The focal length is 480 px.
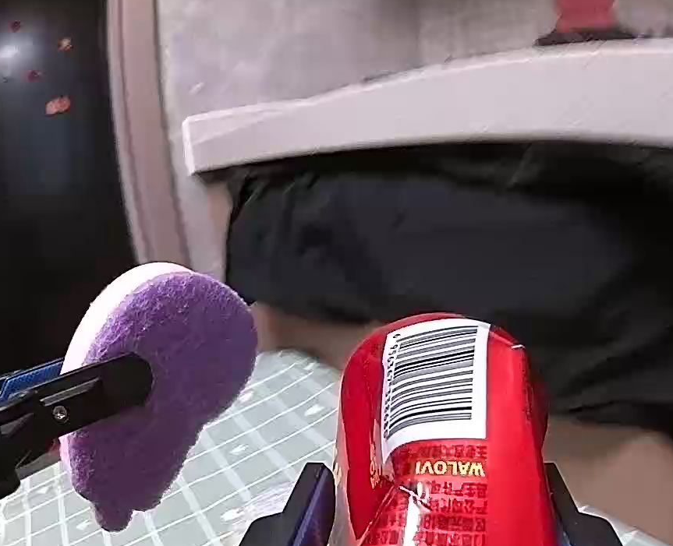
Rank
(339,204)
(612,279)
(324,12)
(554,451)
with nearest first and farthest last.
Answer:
1. (612,279)
2. (554,451)
3. (339,204)
4. (324,12)

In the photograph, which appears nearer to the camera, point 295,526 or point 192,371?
point 295,526

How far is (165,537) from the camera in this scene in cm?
36.8

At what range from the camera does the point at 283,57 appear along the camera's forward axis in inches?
36.87

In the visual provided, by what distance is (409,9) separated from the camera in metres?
1.07

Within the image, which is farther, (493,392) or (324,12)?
(324,12)

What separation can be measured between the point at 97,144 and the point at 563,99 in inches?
89.22

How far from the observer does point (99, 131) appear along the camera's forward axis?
202.2 centimetres

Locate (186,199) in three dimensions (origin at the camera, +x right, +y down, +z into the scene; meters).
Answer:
(-0.289, -0.147, 0.887)

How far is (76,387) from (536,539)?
13.9cm

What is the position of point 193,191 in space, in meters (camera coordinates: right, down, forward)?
(-0.279, -0.160, 0.892)

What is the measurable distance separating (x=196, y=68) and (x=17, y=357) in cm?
188.3

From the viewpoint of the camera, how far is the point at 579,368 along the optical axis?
10.61 inches

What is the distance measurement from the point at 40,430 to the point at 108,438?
0.04 m

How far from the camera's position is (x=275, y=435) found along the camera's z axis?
50.1cm

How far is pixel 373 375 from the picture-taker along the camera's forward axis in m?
0.11

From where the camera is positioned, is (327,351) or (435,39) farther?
(435,39)

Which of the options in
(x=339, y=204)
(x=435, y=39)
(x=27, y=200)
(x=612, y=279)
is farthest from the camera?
(x=27, y=200)

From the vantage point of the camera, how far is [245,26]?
87.7cm

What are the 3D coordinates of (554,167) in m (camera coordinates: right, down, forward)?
(0.121, -0.064, 0.251)

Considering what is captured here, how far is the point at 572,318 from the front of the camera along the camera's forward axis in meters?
0.26

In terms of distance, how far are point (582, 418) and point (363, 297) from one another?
27.1cm

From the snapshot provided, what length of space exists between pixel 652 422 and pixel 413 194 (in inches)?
9.81
